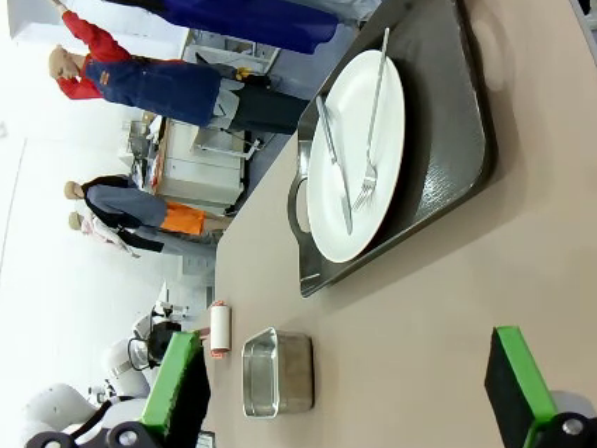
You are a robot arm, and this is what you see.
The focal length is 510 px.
distance from camera to the spot at pixel 329,205?
Answer: Around 25.9 inches.
How far is the spot at pixel 368,392 from where the picture was taken?
Answer: Close to 21.3 inches.
Please report the distance between the lens and the spot at pixel 476,148.
Answer: Around 15.9 inches.
